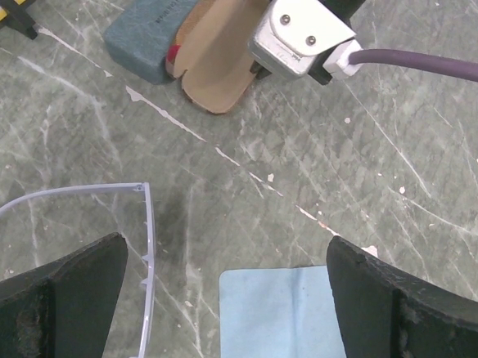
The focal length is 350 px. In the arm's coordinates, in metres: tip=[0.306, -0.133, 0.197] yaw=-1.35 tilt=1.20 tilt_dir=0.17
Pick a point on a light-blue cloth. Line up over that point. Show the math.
Light-blue cloth: at (282, 349)
Spot straight below the gripper: (207, 277)
Offset right in the image: about 0.069 m
Offset up in the image: about -0.062 m
Image right, in the arm's axes = (cos(yaw), sin(yaw)) = (cos(-1.35), sin(-1.35)) = (0.219, -0.976)
Image up, in the arm's axes = (-sin(yaw), cos(yaw)) = (0.976, 0.219)
Move = offset right * image right + offset up * image up = 0.069 * (0.219, -0.976) + (-0.062) * (0.976, 0.219) = (-0.045, -0.081) m
Target = tip + move = (0.306, -0.133) + (-0.045, -0.081) = (0.261, -0.214) m
Distance to move = sqrt((-0.045)^2 + (-0.081)^2) = 0.093 m
Lined up before the move (within 0.02 m)? 0.093 >= 0.02, so no
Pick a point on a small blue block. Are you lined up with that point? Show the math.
Small blue block: at (137, 36)
Spot straight below the gripper: (207, 277)
Offset right in the image: about -0.078 m
Offset up in the image: about 0.225 m
Image right, in the arm's axes = (cos(yaw), sin(yaw)) = (cos(-1.35), sin(-1.35)) = (0.219, -0.976)
Image up, in the arm's axes = (-sin(yaw), cos(yaw)) = (0.976, 0.219)
Move = offset right * image right + offset up * image up = -0.078 * (0.219, -0.976) + 0.225 * (0.976, 0.219) = (0.203, 0.125) m
Target = tip + move = (0.306, -0.133) + (0.203, 0.125) = (0.509, -0.008) m
Distance to move = sqrt(0.203^2 + 0.125^2) = 0.238 m
Lined up (within 0.02 m)? 0.238 >= 0.02, so no
